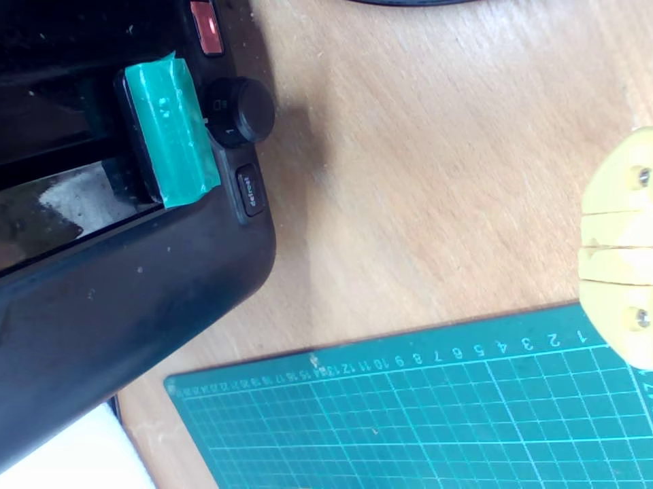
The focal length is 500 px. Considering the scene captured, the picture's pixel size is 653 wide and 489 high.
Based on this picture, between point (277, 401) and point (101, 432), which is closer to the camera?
point (277, 401)

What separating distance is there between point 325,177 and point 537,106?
0.13 metres

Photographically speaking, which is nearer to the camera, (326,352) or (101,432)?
(326,352)

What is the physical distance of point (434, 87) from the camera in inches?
10.81

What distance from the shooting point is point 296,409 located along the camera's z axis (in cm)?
42.2

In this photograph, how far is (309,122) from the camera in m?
0.32

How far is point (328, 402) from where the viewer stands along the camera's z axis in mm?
398

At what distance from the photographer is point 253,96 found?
0.908 ft

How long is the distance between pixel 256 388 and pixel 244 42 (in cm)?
28.5

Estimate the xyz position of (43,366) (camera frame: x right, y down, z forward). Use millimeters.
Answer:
(-113, 49, 193)

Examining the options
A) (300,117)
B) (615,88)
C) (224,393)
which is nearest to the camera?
(615,88)

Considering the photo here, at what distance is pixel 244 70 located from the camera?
333 mm

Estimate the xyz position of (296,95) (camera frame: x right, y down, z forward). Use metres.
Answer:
(-0.019, -0.095, 0.320)

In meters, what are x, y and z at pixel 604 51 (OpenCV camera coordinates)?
(0.123, -0.085, 0.231)

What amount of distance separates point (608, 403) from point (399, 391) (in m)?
0.13

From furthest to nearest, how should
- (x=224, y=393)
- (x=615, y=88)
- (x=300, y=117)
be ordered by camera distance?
1. (x=224, y=393)
2. (x=300, y=117)
3. (x=615, y=88)

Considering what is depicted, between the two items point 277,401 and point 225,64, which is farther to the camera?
point 277,401

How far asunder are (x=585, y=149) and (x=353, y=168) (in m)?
0.13

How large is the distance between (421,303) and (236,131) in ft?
0.52

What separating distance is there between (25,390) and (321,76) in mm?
229

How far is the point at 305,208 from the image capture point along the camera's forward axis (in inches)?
13.67

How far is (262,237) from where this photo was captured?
31.8 cm

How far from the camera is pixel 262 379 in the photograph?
0.43 meters
